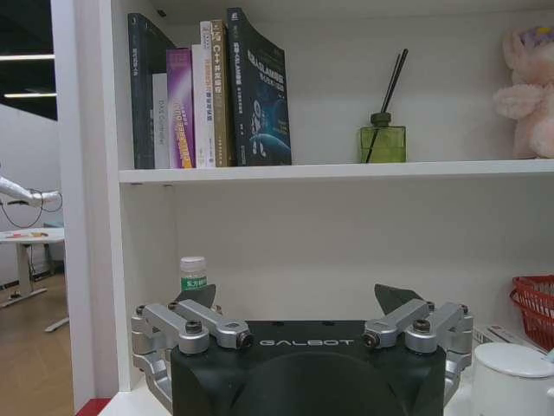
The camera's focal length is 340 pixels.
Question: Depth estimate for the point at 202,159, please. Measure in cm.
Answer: About 56.1 cm

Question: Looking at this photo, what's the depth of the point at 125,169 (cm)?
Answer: About 53.0 cm

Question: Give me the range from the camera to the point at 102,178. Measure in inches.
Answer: About 29.8 in

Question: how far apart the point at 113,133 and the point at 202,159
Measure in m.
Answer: About 0.135 m

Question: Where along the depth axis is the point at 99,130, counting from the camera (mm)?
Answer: About 750 mm

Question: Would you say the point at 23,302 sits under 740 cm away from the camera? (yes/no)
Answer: Yes

